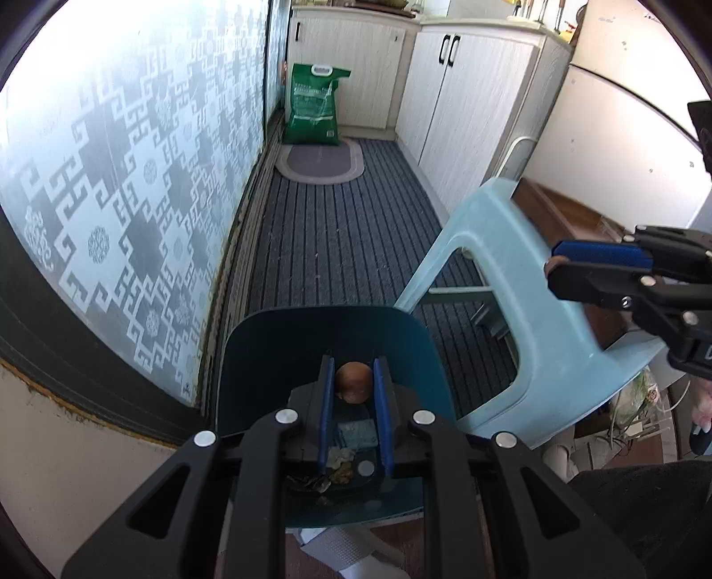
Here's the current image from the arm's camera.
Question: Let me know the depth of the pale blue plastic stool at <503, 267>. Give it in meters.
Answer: 0.224 m

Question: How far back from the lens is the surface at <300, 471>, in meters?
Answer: 0.066 m

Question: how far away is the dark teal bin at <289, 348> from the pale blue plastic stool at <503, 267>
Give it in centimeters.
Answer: 26.2 cm

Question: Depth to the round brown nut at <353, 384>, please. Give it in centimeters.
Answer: 11.5 cm

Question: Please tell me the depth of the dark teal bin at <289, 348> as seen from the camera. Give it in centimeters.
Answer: 33.6 cm

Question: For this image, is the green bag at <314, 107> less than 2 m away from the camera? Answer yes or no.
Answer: yes

